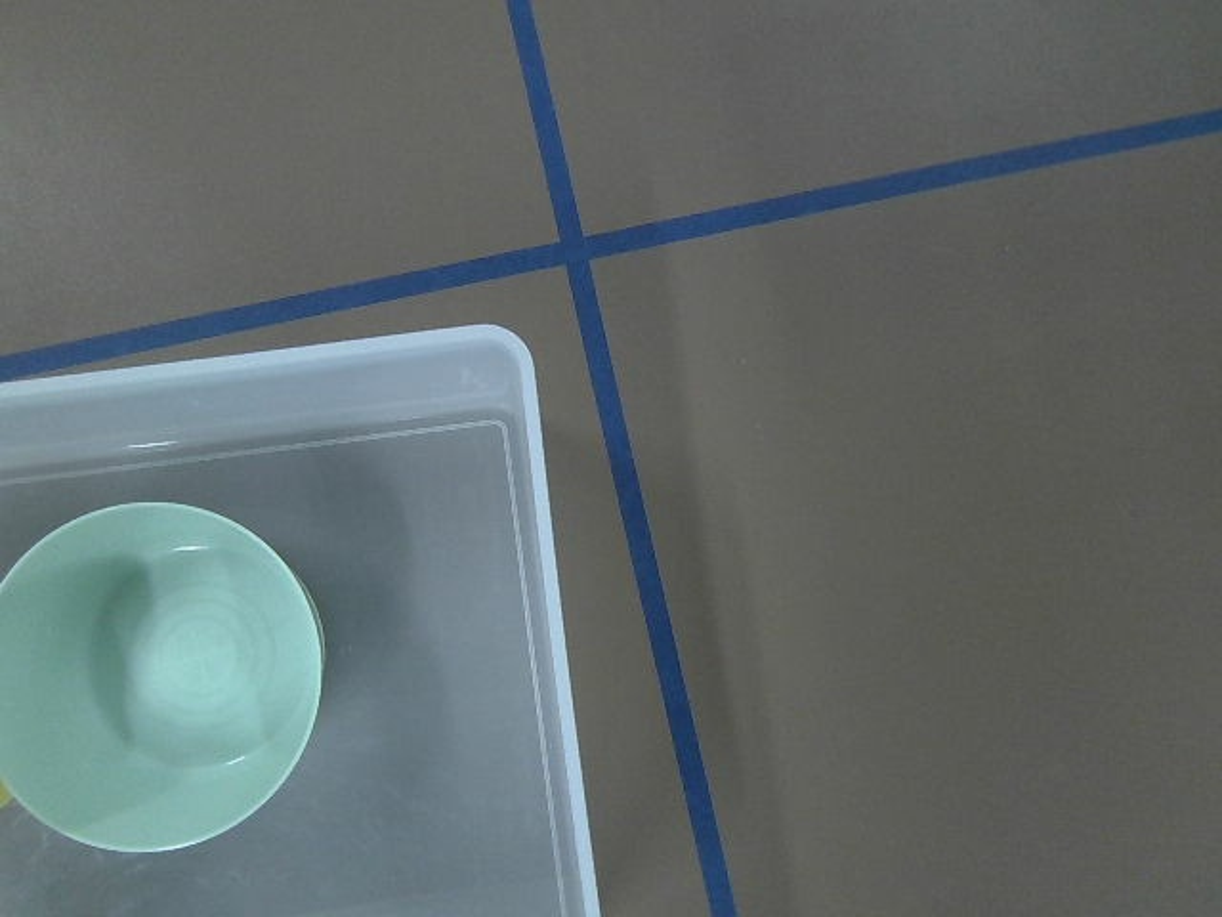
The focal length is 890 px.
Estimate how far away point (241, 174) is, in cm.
36.7
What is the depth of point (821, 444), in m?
0.368
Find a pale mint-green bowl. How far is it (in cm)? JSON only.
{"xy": [163, 639], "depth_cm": 34.8}
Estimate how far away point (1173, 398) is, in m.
0.376
